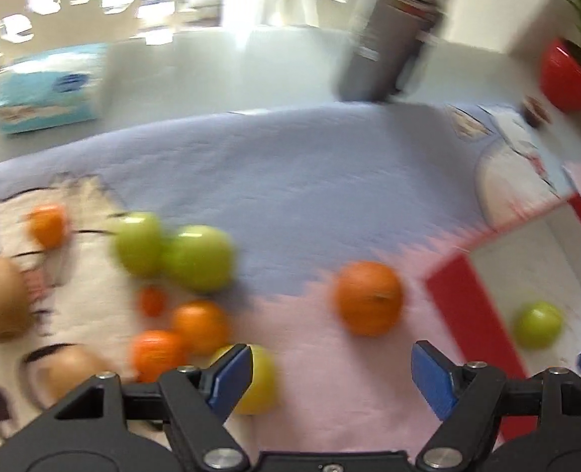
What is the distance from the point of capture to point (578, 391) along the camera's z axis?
6.7 centimetres

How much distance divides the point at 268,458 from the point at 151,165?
1.000 feet

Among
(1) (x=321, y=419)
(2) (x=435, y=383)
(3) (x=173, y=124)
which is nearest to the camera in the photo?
(2) (x=435, y=383)

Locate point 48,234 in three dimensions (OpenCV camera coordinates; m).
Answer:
(-0.198, -0.004, 0.260)

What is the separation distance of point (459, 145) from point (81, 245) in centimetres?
40.6

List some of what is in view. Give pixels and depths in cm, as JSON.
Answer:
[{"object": "loose orange", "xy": [370, 298], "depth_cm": 25.7}, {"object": "quilted cloth", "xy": [281, 169], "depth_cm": 34.2}]

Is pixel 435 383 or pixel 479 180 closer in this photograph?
pixel 435 383

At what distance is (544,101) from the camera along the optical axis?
0.57m

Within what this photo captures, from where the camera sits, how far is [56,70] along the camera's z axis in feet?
1.03

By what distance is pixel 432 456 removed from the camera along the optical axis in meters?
0.06

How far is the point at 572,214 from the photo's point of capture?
343 millimetres

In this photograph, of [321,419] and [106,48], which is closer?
[321,419]

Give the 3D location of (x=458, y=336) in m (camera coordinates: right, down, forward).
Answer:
(0.141, 0.084, 0.288)

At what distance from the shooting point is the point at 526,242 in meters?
0.36

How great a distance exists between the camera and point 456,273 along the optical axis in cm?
27.2

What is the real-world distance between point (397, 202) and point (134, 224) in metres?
0.24

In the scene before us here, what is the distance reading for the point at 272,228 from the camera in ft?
1.04

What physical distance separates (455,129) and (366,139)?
12.5 centimetres
